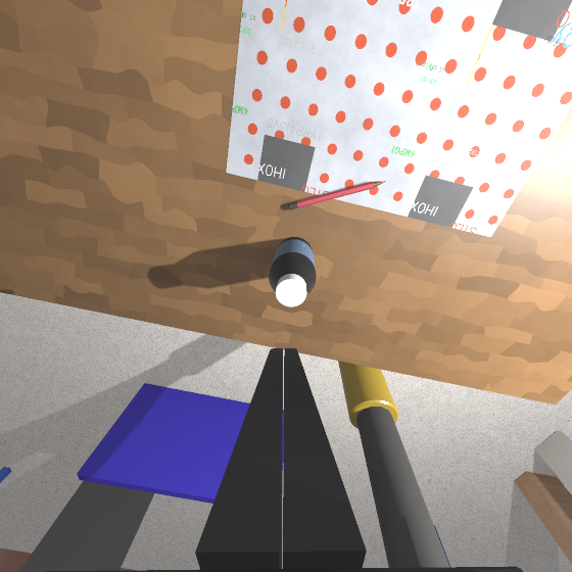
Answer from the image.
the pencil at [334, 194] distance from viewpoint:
29 cm
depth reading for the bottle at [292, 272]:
23 cm
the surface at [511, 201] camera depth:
29 cm
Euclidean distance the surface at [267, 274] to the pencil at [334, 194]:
14 cm
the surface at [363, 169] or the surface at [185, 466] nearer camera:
the surface at [363, 169]
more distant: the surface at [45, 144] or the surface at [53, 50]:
the surface at [45, 144]
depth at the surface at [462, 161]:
27 cm
